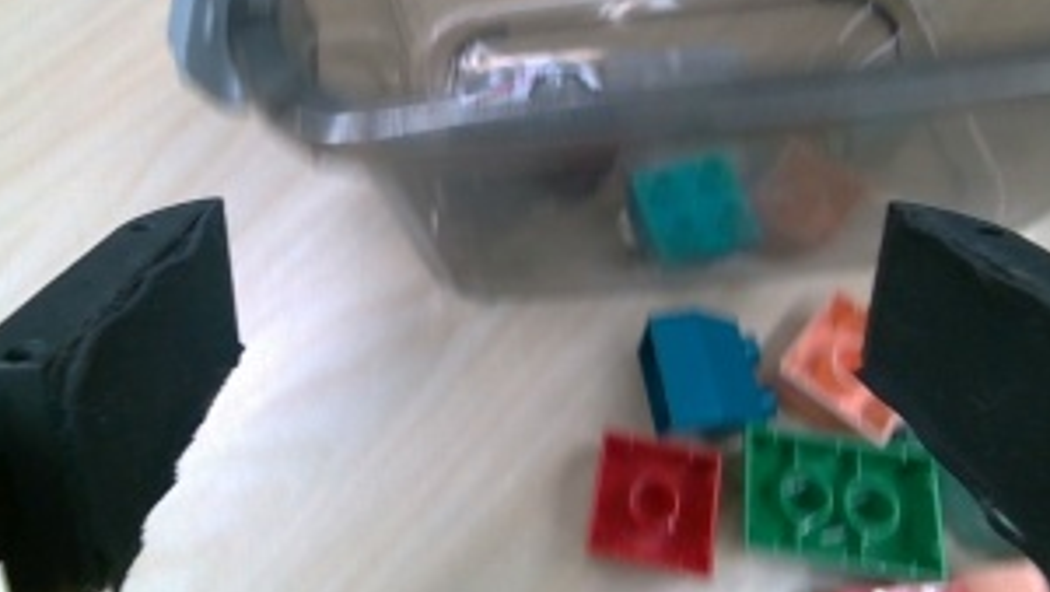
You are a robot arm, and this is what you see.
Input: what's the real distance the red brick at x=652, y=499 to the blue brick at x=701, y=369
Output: 1.4 inches
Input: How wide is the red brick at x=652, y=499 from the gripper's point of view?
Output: 1.2 inches
